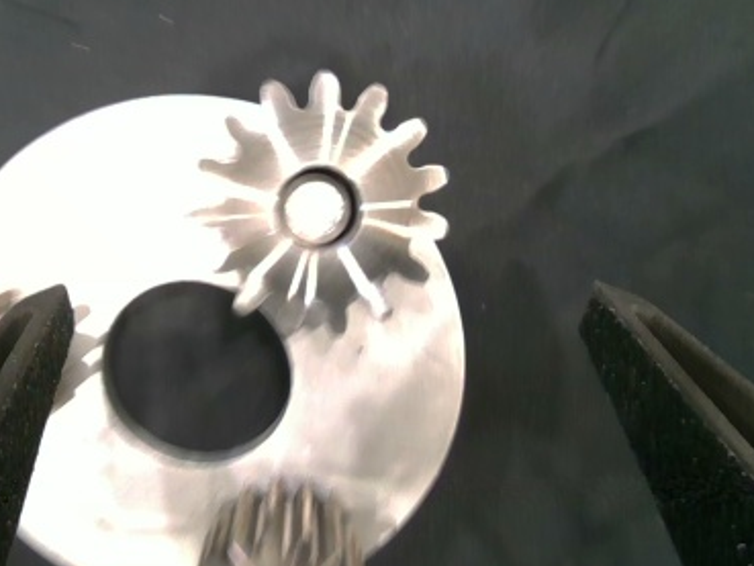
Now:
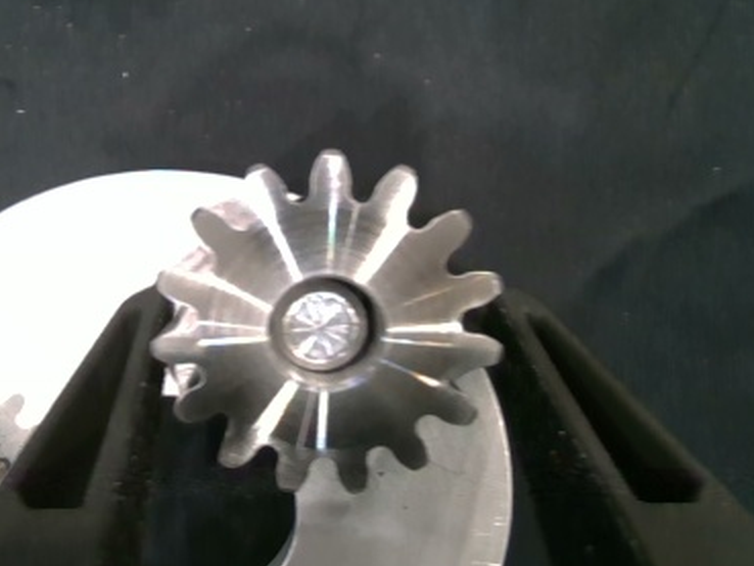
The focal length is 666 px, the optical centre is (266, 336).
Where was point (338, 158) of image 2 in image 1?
[329, 75]
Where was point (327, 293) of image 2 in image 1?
[321, 182]
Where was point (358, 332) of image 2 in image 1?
[343, 214]
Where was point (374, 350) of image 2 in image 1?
[355, 228]
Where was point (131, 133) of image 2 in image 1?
[168, 67]
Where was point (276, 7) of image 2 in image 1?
out of view
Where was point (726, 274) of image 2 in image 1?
[641, 195]
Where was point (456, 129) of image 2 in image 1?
[428, 70]
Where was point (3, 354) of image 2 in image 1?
[58, 243]
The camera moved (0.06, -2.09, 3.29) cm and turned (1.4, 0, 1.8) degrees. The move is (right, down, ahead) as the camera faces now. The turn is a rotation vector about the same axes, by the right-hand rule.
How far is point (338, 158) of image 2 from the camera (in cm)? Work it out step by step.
Same point in image 1: (329, 75)
Lens distortion: small
Without the rotation = (329, 75) rotated by (-1.4, 0, -1.8) degrees = (321, 92)
Shift in y = 92 - 158 = -66 px
Pixels from centre = 92 - 336 = -244 px
Depth = (focal length * move down - pixels from centre * move ahead) / shift = (666 * (-2.09) - (-244) * 3.29) / (-66) = (-1391.94 - (-802.76)) / (-66) = -589.18 / (-66) = 8.9 cm
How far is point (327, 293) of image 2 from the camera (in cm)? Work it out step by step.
Same point in image 1: (321, 182)
Lens distortion: small
Without the rotation = (321, 182) rotated by (-1.4, 0, -1.8) degrees = (316, 197)
Shift in y = 197 - 293 = -96 px
Pixels from centre = 197 - 336 = -139 px
Depth = (focal length * move down - pixels from centre * move ahead) / shift = (666 * (-2.09) - (-139) * 3.29) / (-96) = (-1391.94 - (-457.31)) / (-96) = -934.63 / (-96) = 9.7 cm
